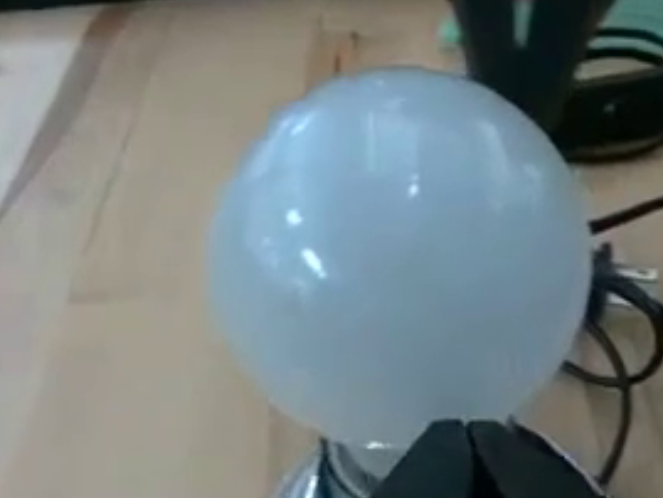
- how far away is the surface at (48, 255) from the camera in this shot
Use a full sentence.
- Along the camera's viewing axis, the surface at (48, 255) is 13.3 inches out.
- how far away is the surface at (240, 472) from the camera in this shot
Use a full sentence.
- Along the camera's viewing axis, the surface at (240, 472) is 9.8 inches out.
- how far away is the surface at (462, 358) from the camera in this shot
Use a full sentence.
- Along the camera's viewing axis, the surface at (462, 358) is 4.6 inches out.
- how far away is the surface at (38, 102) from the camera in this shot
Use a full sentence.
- Along the camera's viewing axis, the surface at (38, 102) is 16.8 inches out.
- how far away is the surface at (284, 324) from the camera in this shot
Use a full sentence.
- Along the camera's viewing axis, the surface at (284, 324) is 4.7 inches out.
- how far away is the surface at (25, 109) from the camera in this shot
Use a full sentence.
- Along the camera's viewing axis, the surface at (25, 109) is 16.7 inches out.
